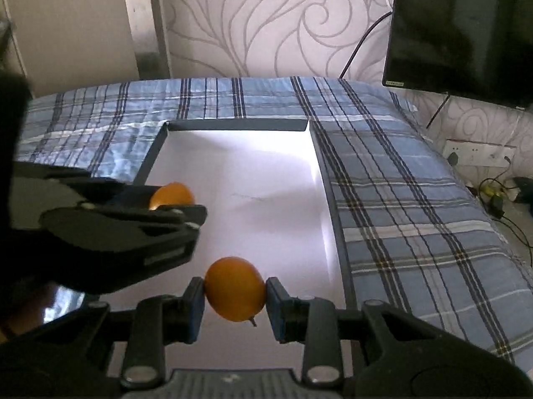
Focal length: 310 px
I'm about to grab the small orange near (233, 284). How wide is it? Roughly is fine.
Around 25 millimetres across.
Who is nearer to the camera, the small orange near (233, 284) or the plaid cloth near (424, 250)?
The closer one is the small orange.
